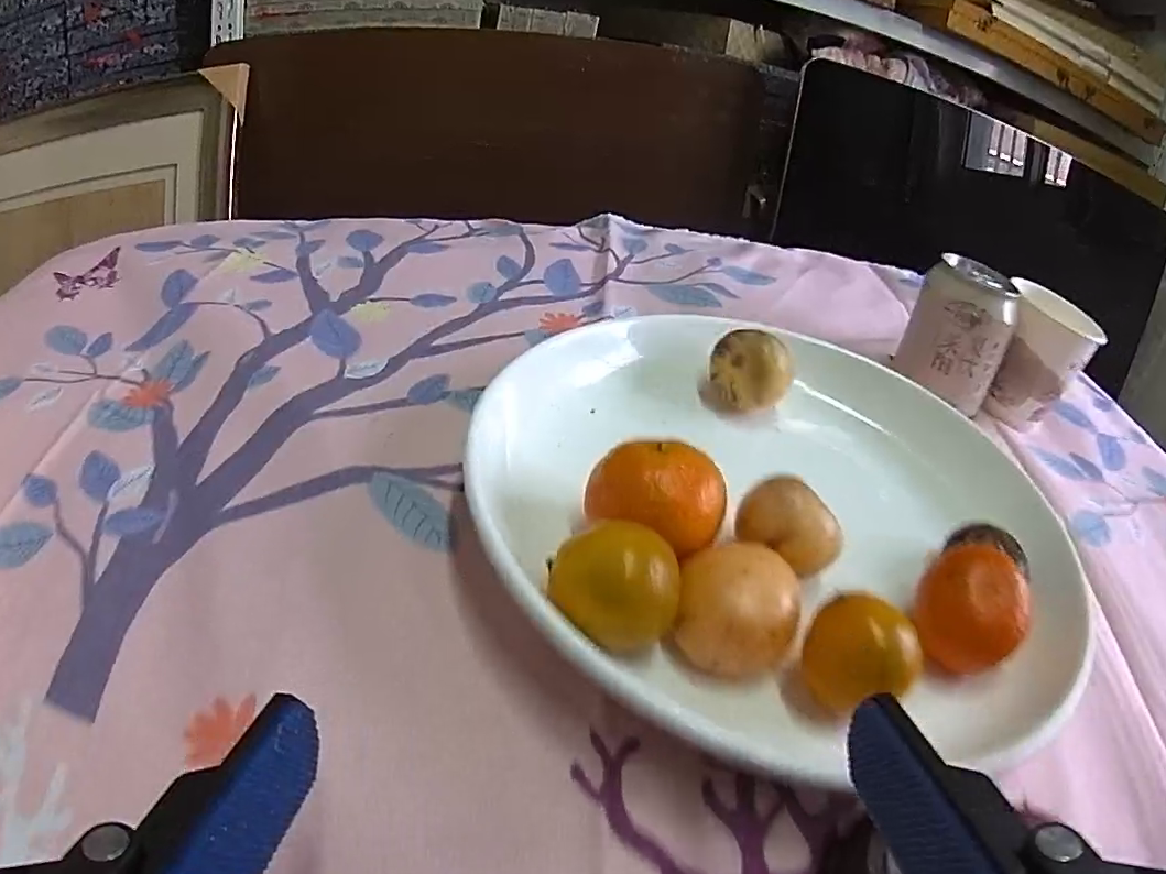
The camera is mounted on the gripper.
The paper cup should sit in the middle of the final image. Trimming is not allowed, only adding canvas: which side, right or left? right
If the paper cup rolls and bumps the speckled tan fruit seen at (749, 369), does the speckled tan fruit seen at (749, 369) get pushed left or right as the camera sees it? left
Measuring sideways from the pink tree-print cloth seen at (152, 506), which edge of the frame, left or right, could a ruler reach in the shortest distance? left
